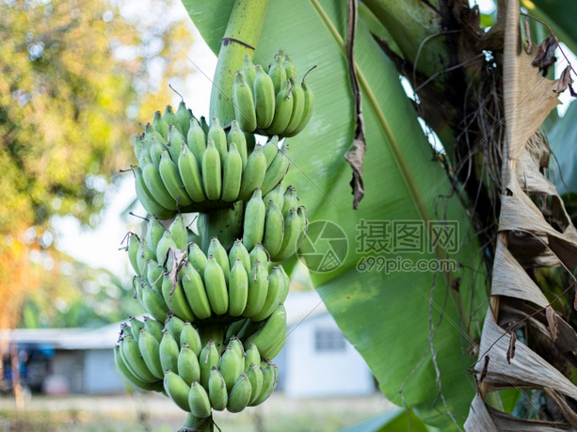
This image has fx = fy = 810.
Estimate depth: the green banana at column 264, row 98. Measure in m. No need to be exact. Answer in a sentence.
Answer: The camera is separated from the green banana at column 264, row 98 by 1.4 m.
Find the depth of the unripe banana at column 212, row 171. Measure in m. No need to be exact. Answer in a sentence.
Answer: From the lens, the unripe banana at column 212, row 171 is about 1.3 m away.
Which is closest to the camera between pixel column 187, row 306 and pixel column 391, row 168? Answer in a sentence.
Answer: When pixel column 187, row 306 and pixel column 391, row 168 are compared by distance to the camera, the closer is pixel column 187, row 306.
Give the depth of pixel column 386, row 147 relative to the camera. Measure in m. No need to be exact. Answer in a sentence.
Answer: Seen from the camera, pixel column 386, row 147 lies at a depth of 1.8 m.
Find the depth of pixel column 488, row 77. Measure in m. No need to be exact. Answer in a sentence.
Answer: Judging by eye, pixel column 488, row 77 is 1.7 m from the camera.
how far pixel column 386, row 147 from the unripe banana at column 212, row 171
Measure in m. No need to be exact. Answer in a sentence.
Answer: As the crow flies, pixel column 386, row 147 to the unripe banana at column 212, row 171 is 0.6 m.
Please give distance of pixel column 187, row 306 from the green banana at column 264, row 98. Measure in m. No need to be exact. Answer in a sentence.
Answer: Going straight from pixel column 187, row 306 to the green banana at column 264, row 98 covers 0.4 m.
